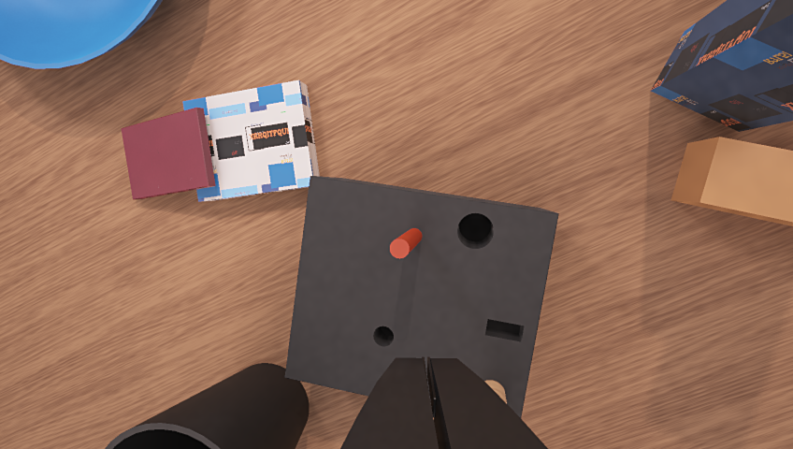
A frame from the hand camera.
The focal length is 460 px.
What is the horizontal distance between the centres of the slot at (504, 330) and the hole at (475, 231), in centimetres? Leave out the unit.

5.1

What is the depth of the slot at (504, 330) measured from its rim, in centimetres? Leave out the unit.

1.2

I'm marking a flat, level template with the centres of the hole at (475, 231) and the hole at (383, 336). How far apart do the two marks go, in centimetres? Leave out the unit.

7.1

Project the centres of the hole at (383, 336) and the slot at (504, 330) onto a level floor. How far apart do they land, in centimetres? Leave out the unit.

6.1

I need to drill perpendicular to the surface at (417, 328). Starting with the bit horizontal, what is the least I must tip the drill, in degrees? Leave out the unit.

90

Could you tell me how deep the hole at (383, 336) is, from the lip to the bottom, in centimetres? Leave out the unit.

1.8

